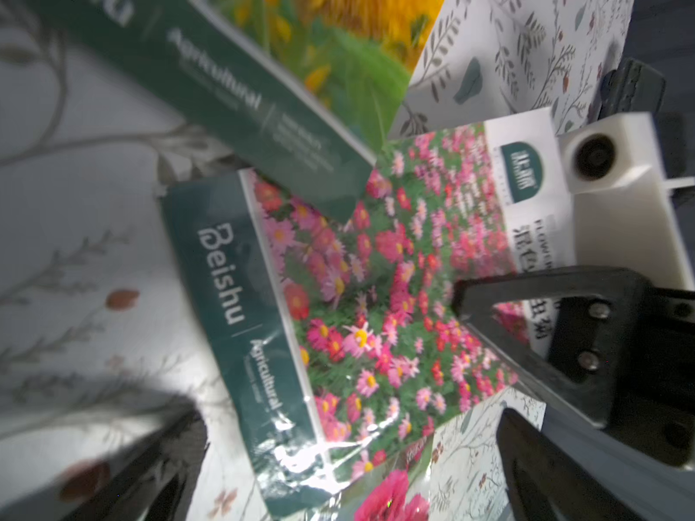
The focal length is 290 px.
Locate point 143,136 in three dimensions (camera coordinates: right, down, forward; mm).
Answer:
(-51, -29, 72)

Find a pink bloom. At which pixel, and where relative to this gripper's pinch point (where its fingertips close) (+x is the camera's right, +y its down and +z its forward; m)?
(388,496), offset (0.027, 0.091, 0.092)

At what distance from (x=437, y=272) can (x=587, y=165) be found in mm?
106

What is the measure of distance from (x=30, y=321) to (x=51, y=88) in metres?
0.048

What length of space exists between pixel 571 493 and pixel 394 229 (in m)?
0.084

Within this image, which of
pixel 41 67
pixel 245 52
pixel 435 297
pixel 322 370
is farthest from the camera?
pixel 435 297

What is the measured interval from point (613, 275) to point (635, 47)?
1.689 ft

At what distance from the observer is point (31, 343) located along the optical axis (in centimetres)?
6.6

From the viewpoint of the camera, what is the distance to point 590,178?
0.153m

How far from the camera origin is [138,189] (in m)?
0.073

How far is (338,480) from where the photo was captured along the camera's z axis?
110 millimetres

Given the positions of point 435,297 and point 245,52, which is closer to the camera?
point 245,52

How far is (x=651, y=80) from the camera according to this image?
12.78 inches

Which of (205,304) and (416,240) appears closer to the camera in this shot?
(205,304)

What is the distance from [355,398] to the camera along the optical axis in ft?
0.356

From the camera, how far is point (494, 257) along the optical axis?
0.137 m

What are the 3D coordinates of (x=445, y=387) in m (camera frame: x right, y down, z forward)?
(0.042, 0.051, 0.125)

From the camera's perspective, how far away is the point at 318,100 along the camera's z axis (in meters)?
0.092

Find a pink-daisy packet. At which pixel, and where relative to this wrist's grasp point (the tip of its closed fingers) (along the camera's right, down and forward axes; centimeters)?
(380,294), offset (1.3, -3.8, 1.8)
